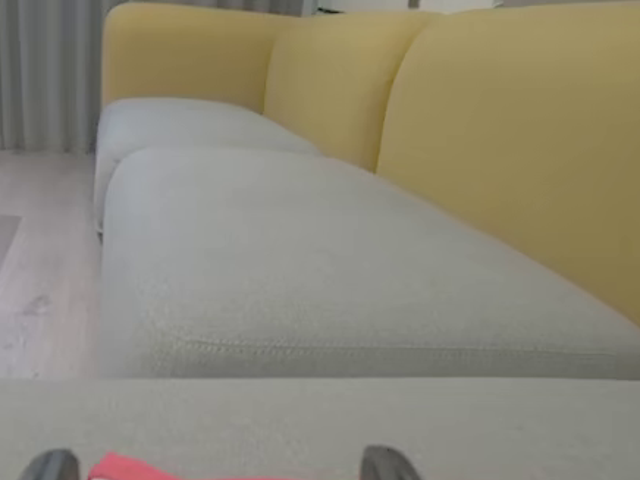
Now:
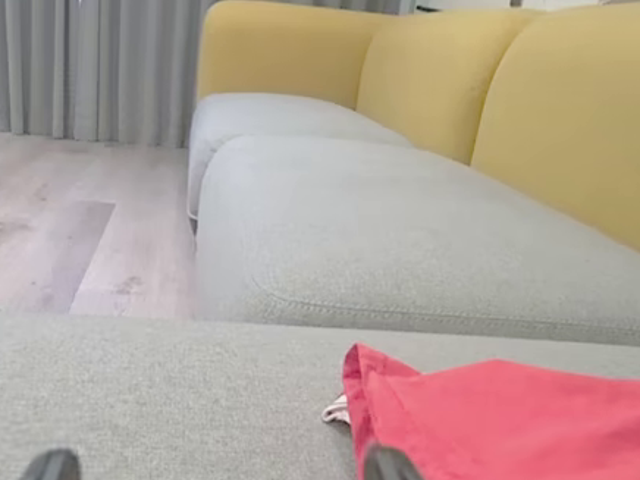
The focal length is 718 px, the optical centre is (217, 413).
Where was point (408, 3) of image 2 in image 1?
[310, 3]
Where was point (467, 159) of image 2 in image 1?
[372, 166]
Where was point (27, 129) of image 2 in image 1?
out of view
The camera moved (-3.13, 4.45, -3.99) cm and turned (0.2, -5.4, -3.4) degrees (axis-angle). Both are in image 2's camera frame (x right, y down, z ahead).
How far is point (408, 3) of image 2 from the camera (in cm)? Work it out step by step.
Match in image 1: (310, 3)
Lens distortion: small
Corrected for the turn = (310, 3) rotated by (-0.2, 5.4, 3.4) degrees = (404, 7)
Shift in x = 404 - 408 = -4 px, too small to triangulate
Depth by eye ≈ 315.7 cm
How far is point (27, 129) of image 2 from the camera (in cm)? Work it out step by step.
Match in image 1: out of view, so can't triangulate
Depth by eye ≈ 348.9 cm
